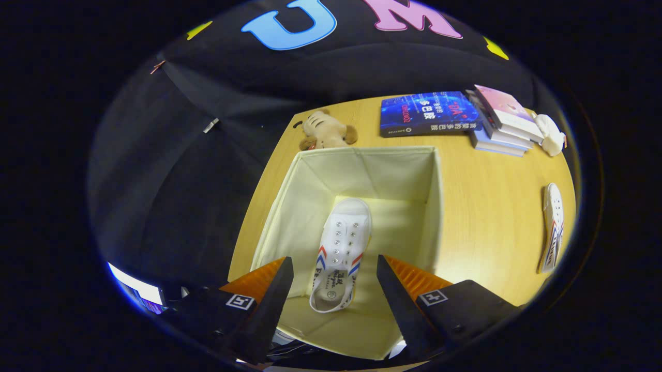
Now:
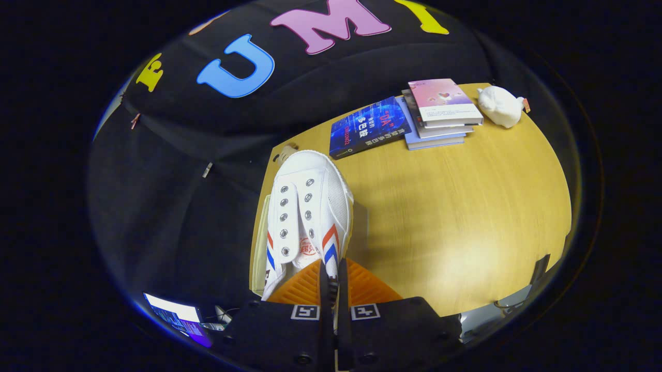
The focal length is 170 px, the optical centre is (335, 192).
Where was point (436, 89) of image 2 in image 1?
[503, 99]
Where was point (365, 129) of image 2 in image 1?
[431, 112]
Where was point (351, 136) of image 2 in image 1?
[413, 115]
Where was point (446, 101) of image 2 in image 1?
[514, 113]
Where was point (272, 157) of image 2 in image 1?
[292, 124]
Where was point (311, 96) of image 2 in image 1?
[364, 68]
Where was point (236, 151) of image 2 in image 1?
[251, 111]
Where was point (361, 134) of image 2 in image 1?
[426, 116]
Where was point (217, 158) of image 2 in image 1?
[227, 115]
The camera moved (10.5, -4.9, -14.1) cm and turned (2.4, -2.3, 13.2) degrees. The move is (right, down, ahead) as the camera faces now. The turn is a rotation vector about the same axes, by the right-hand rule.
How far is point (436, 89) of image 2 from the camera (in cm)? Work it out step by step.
Same point in image 1: (503, 99)
Lens distortion: too large to triangulate
Depth by eye ≈ 34.4 cm
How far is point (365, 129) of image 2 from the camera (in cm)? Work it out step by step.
Same point in image 1: (431, 112)
Lens distortion: too large to triangulate
Depth by eye ≈ 47.0 cm
